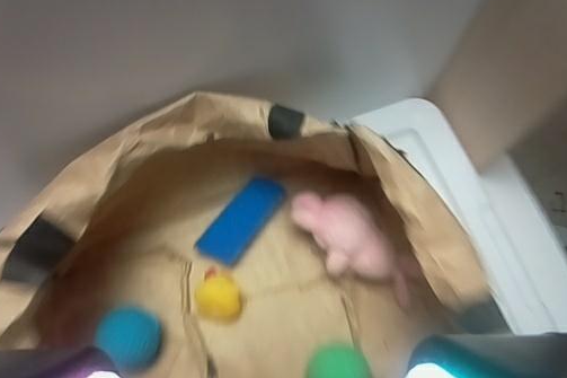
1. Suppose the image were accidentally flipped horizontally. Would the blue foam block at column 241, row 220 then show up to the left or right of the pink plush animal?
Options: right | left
right
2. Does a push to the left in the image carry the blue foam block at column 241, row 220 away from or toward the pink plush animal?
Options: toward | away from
away from
